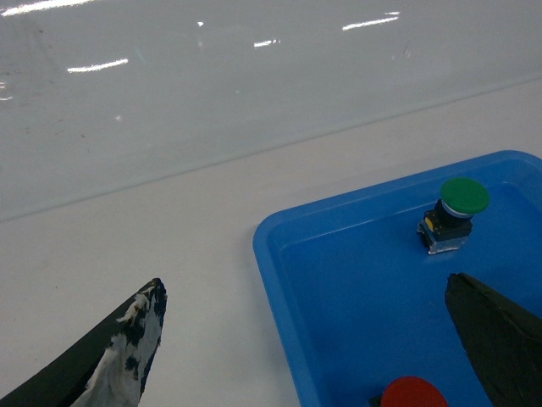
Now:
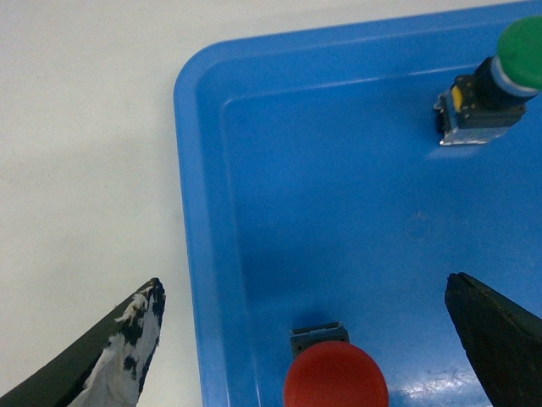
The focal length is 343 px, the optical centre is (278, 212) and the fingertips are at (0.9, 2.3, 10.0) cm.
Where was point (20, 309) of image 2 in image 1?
out of view
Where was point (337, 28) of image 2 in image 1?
[345, 194]
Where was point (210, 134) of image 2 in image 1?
[279, 268]
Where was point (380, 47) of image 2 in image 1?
[373, 201]
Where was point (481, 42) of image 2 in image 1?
[432, 190]
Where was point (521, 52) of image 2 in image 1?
[455, 196]
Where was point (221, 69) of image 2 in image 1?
[280, 227]
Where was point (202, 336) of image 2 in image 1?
out of view
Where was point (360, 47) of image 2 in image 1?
[361, 203]
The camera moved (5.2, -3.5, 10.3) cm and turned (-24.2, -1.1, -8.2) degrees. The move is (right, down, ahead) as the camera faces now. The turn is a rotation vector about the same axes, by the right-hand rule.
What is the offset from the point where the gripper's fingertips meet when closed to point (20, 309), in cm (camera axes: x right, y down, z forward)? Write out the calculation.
Match in image 1: out of view, so can't triangulate
Depth ≈ 21.1 cm
Right of the camera = (x - centre x) · depth / focal length = (20 - 278) · 21.1 / 343 = -15.9 cm
Down from the camera = (y - centre y) · depth / focal length = (309 - 212) · 21.1 / 343 = 6.0 cm
Offset = (right, down, depth) - fingertips = (-15.9, 6.0, 21.1) - (0.9, 2.3, 10.0) = (-16.8, 3.7, 11.1) cm
Is that point where the fingertips would close? no
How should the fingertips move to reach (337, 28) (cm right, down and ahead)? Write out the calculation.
Match in image 1: (345, 194)
Lens distortion: small
Corrected for the turn = (345, 194) rotated by (24.2, 1.1, 8.2) degrees = (374, 48)
Shift in x = 374 - 337 = 37 px
Pixels from centre = 374 - 278 = 96 px
Depth = (focal length · move right - pixels from centre · move ahead) / shift = (343 · 5.2 - 96 · 10.3) / 37 = (1783.6 - 988.8) / 37 = 794.8 / 37 = 21.5 cm
Right of the camera = (x - centre x) · depth / focal length = (337 - 278) · 21.5 / 343 = 3.7 cm
Down from the camera = (y - centre y) · depth / focal length = (28 - 212) · 21.5 / 343 = -11.5 cm
Offset = (right, down, depth) - fingertips = (3.7, -11.5, 21.5) - (0.9, 2.3, 10.0) = (2.8, -13.8, 11.5) cm
Is that point where the fingertips would close? no
